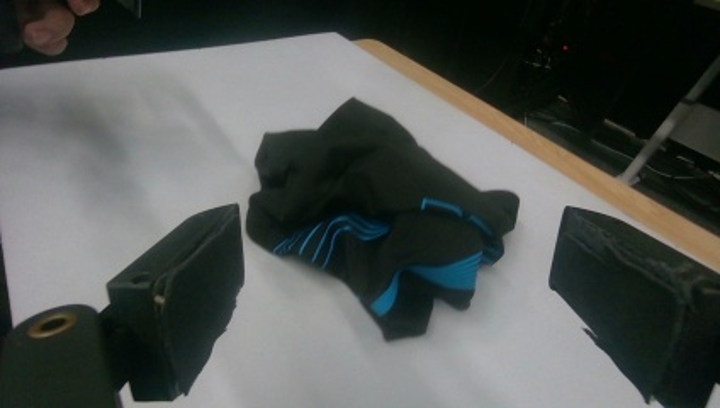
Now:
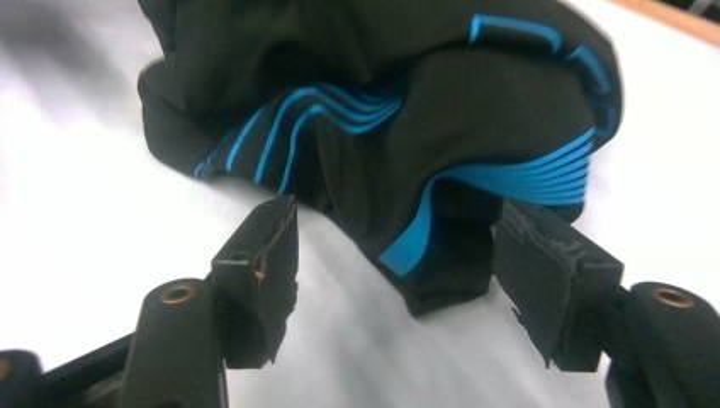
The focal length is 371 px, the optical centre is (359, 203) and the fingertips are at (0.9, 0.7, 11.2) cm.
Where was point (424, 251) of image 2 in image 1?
[392, 304]
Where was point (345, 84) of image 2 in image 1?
[363, 213]
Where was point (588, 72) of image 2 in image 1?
[478, 226]
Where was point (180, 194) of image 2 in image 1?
[263, 261]
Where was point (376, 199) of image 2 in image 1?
[371, 276]
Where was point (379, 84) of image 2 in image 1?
[379, 216]
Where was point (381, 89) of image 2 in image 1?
[380, 218]
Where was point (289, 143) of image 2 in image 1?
[330, 242]
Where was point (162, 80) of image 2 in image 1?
[267, 201]
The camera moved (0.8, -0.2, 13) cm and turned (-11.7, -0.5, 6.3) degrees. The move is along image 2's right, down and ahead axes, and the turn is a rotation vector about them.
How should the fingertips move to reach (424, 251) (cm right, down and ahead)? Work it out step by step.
Same point in image 1: (392, 304)
Lens distortion: small
Corrected for the turn = (392, 304) rotated by (11.7, 0.5, -6.3) degrees = (401, 222)
Parallax in y = 222 − 251 = -29 px
Pixels from centre = 222 − 203 = 19 px
Depth = (focal length × move down − pixels from centre × move ahead) ÷ parallax = (371 × (-0.2) − 19 × 13) ÷ (-29) = (-74.2 − 247) ÷ (-29) = -321.2 ÷ (-29) = 11.1 cm
Right of the camera = (x − centre x) × depth ÷ focal length = (424 − 359) × 11.1 ÷ 371 = 1.9 cm
Down from the camera = (y − centre y) × depth ÷ focal length = (251 − 203) × 11.1 ÷ 371 = 1.4 cm
From the fingertips = (right, down, depth) − fingertips = (1.9, 1.4, 11.1) − (0.9, 0.7, 11.2) = (1.0, 0.7, -0.1) cm
Between the fingers? yes
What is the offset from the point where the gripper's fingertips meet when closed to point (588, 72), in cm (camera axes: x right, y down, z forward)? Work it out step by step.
Same point in image 1: (478, 226)
Lens distortion: small
Corrected for the turn = (478, 226) rotated by (11.7, 0.5, -6.3) degrees = (481, 136)
Parallax in x = 481 − 588 = -107 px
Pixels from centre = 481 − 359 = 122 px
Depth = (focal length × move right − pixels from centre × move ahead) ÷ parallax = (371 × 0.8 − 122 × 13) ÷ (-107) = (296.8 − 1586) ÷ (-107) = -1289.2 ÷ (-107) = 12.0 cm
Right of the camera = (x − centre x) × depth ÷ focal length = (588 − 359) × 12.0 ÷ 371 = 7.4 cm
Down from the camera = (y − centre y) × depth ÷ focal length = (72 − 203) × 12.0 ÷ 371 = -4.2 cm
From the fingertips = (right, down, depth) − fingertips = (7.4, -4.2, 12.0) − (0.9, 0.7, 11.2) = (6.5, -4.9, 0.8) cm
Between the fingers? no
